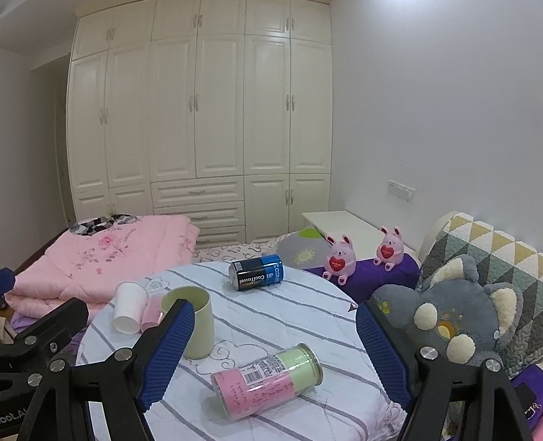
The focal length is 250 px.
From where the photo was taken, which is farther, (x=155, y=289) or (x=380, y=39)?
(x=380, y=39)

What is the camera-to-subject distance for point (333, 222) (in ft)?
5.687

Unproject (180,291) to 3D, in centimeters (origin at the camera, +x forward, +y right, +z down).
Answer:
(36.7, -14.4, 11.1)

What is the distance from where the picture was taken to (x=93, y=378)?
0.183ft

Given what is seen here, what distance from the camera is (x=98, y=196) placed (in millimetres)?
1801

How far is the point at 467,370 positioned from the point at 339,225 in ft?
5.451

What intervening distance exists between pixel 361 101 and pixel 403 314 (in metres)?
1.515

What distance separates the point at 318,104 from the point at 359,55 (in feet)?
2.020

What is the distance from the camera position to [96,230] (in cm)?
126.9

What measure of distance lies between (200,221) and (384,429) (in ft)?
6.630

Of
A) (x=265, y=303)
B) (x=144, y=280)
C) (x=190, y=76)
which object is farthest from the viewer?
(x=190, y=76)

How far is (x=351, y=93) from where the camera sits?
174.6 cm

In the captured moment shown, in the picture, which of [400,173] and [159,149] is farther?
[159,149]

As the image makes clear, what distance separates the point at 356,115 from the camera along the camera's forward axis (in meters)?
1.725

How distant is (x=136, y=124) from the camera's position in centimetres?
174.2

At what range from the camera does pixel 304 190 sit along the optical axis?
2.240 metres

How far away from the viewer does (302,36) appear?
1.826 meters

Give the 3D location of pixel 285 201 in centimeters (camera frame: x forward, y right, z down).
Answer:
(222.9, 12.1, -16.5)

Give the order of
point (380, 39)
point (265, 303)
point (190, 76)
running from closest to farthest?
point (265, 303) → point (380, 39) → point (190, 76)

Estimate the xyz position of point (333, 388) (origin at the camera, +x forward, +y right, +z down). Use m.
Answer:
(0.286, 0.086, 0.233)

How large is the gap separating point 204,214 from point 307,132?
1.136m

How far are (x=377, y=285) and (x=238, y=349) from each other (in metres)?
0.647

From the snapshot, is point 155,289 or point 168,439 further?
point 155,289
